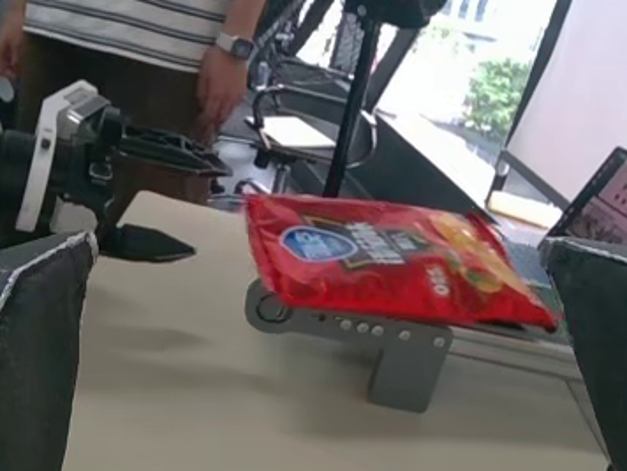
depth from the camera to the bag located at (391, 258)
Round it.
The depth of the bag located at (391, 258) is 46 cm.
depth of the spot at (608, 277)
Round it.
The depth of the spot at (608, 277) is 9 cm.
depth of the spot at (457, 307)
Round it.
The depth of the spot at (457, 307) is 45 cm.
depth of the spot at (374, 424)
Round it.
The depth of the spot at (374, 424) is 46 cm.
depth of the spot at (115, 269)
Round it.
The depth of the spot at (115, 269) is 53 cm.
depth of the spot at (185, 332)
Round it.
The depth of the spot at (185, 332) is 49 cm.
